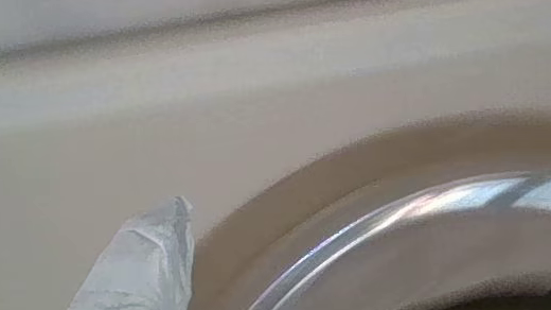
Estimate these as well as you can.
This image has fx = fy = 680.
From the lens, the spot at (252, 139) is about 312 millimetres away.
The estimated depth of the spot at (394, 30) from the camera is 318 millimetres.
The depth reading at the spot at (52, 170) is 320 millimetres.
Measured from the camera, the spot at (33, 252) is 292 millimetres away.
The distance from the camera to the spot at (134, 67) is 323 millimetres.
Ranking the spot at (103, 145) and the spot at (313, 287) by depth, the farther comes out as the spot at (103, 145).
